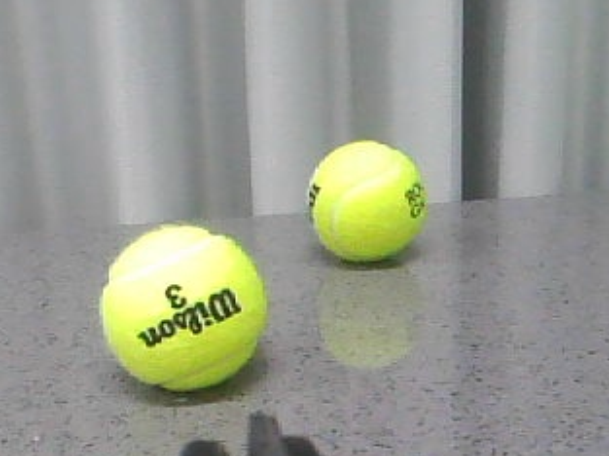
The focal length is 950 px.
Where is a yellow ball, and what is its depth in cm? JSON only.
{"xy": [183, 306], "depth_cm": 36.8}
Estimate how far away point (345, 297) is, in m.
0.501
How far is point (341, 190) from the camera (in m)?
0.525
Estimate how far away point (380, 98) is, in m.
0.675
